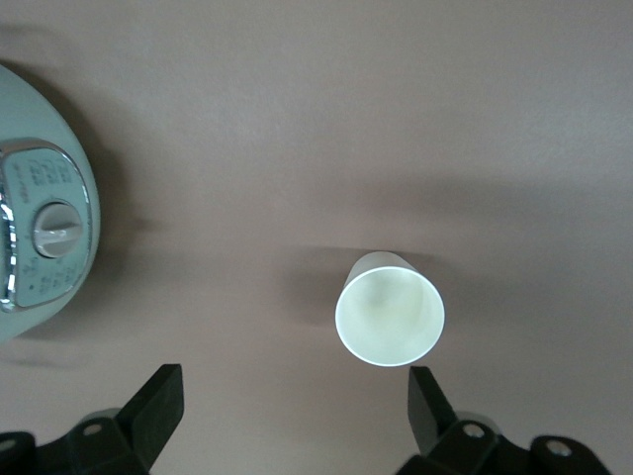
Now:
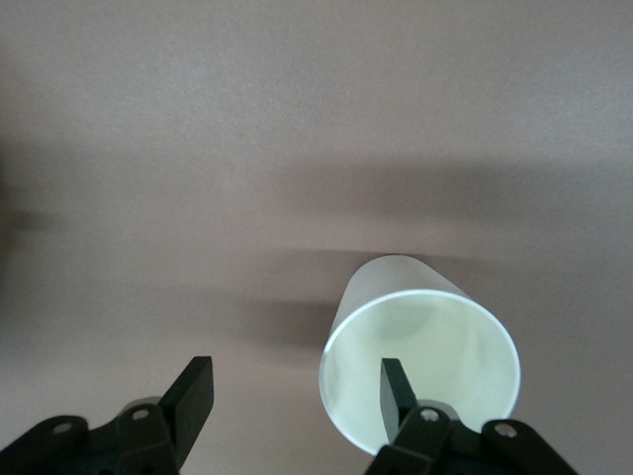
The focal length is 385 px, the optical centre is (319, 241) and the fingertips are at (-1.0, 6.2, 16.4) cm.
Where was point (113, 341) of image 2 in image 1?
[193, 307]
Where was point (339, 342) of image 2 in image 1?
[345, 302]
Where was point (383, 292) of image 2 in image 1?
[369, 268]
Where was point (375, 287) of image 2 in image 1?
[365, 267]
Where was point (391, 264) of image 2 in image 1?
[378, 255]
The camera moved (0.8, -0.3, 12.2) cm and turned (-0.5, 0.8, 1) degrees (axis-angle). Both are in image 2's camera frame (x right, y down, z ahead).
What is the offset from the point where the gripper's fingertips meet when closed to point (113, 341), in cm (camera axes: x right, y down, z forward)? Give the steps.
In image 1: (193, 307)
Lens distortion: small
Corrected for the turn = (193, 307) rotated by (0.5, -0.8, -1) degrees = (188, 306)
Disparity in x = 188 - 113 = 75 px
Pixels from centre = 188 - 319 = -131 px
Depth = (focal length · move right - pixels from centre · move ahead) / disparity = (385 · 0.8 - (-131) · 12.2) / 75 = (308 - (-1598.2)) / 75 = 1906.2 / 75 = 25.4 cm
Right of the camera ≈ -13.7 cm
Down from the camera ≈ 6.7 cm
Offset = (right, down, depth) - fingertips = (-13.7, 6.7, 25.4) - (-1.0, 6.2, 16.4) = (-12.7, 0.5, 9.0) cm
Would closing now pinch that exact spot? no
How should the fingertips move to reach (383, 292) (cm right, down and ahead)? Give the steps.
In image 1: (369, 268)
Lens distortion: small, but there's too little parallax to triangulate reliably
Depth ≈ 14.8 cm
Right of the camera = (x - centre x) · depth / focal length = (383 - 319) · 14.8 / 385 = 2.5 cm
Down from the camera = (y - centre y) · depth / focal length = (292 - 241) · 14.8 / 385 = 2.0 cm
Offset = (right, down, depth) - fingertips = (2.5, 2.0, 14.8) - (-1.0, 6.2, 16.4) = (3.5, -4.2, -1.6) cm
Would closing now pinch that exact spot? no
